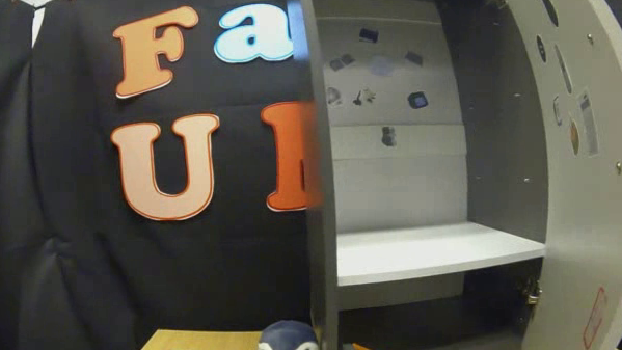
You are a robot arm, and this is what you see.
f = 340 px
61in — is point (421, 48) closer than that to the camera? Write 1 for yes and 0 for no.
1
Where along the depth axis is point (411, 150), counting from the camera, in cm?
68.9cm
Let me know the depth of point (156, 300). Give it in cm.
81.6cm
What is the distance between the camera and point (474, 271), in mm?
647mm
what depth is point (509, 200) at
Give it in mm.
540mm
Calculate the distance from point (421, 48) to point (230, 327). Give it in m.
0.980m
